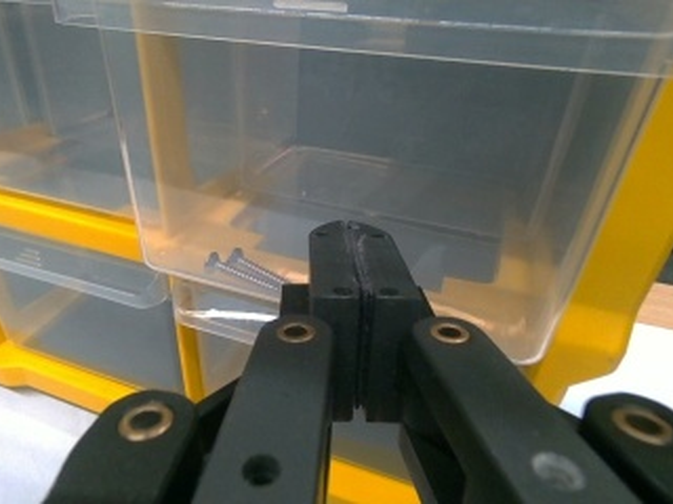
ok so the surface at (x=648, y=330) and the surface at (x=486, y=358), which one is further away from the camera in this shot
Reply in plain English. The surface at (x=648, y=330), it's more distant.
Quick one: depth of the surface at (x=181, y=156), in inches? Reply in plain English. It's 5 in away.
Camera distance of the surface at (x=85, y=397), in inches? Reply in plain English. The camera is 8 in from the surface at (x=85, y=397).
depth of the surface at (x=83, y=194)
[inches] Reply in plain English. About 6 in.
5 in: is the surface at (x=659, y=80) farther than that from the camera? (yes/no) No
Distance of the surface at (x=486, y=358) relative to the surface at (x=85, y=397), in inches? Reply in plain English. Best guess: 8 in.
How far would I have to move to get from the surface at (x=516, y=316) to the surface at (x=83, y=194) in a straight line, in inches? Reply in plain English. Around 6 in.
